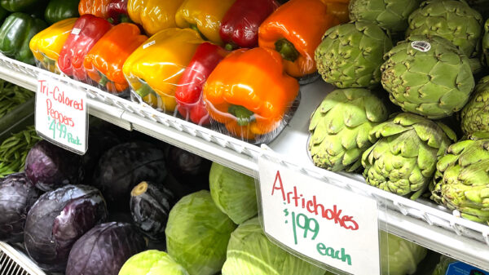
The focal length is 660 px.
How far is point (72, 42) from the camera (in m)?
0.921
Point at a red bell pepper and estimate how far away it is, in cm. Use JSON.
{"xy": [197, 82], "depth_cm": 77.9}
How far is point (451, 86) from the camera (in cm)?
60.3
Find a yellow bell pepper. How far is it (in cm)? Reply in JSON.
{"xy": [160, 66], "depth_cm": 80.0}
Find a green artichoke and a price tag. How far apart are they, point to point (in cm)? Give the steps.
Green artichoke: at (405, 153), depth ≈ 61.4 cm
Price tag: at (61, 114), depth ≈ 85.5 cm
Gap across the image ≈ 38.8 cm
Depth gap = 85.5 − 61.4 = 24.1 cm
Straight-line distance = √(gap across the image² + depth gap²) = √(38.8² + 24.1²) = 45.7 cm
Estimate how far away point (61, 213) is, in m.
0.991
